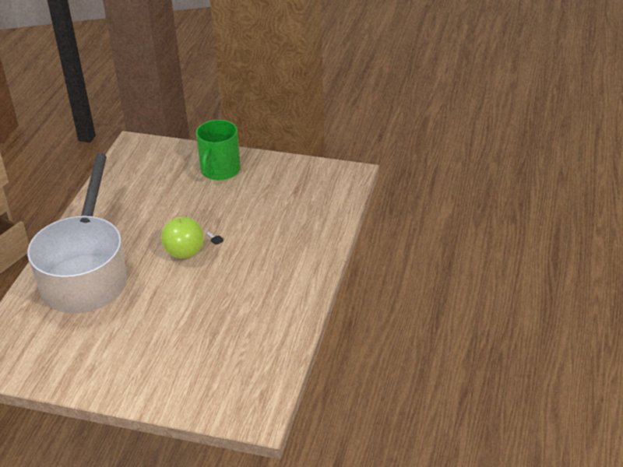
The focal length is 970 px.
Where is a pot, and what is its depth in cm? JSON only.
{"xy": [79, 256], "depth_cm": 190.5}
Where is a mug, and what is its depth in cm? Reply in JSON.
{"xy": [218, 149], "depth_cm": 203.6}
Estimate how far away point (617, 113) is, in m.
3.85
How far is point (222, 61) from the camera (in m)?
3.34
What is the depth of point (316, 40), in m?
3.36
